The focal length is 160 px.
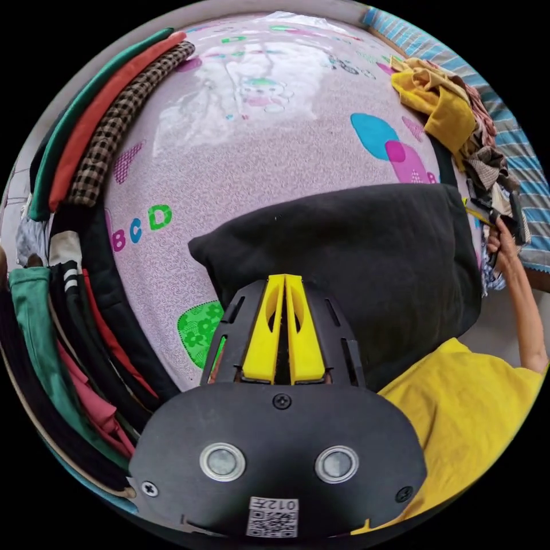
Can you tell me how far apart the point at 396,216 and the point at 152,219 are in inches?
13.56

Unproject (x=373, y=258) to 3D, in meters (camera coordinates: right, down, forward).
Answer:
(0.118, -0.026, 0.174)

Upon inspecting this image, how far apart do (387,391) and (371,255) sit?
0.245m

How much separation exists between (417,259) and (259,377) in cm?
24.1

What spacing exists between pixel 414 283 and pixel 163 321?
368 mm

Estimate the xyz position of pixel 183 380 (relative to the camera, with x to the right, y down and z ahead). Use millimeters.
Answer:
(-170, 182, 227)

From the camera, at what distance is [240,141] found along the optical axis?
187mm

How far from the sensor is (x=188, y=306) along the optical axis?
8.30 inches

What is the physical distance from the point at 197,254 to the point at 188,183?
119mm

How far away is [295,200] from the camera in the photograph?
0.564 feet

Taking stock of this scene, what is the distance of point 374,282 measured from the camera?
6.78 inches

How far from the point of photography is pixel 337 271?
0.178m

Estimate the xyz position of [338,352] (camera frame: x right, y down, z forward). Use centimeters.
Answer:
(2.9, 3.4, 6.8)

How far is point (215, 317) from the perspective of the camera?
22.3 cm

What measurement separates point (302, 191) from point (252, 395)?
0.237 m

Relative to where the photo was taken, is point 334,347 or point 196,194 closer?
point 334,347

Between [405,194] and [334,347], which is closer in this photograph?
[334,347]

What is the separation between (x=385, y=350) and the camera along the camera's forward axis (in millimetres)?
184

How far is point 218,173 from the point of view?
0.635ft

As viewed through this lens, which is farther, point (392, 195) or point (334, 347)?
point (392, 195)

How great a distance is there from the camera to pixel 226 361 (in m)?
0.064
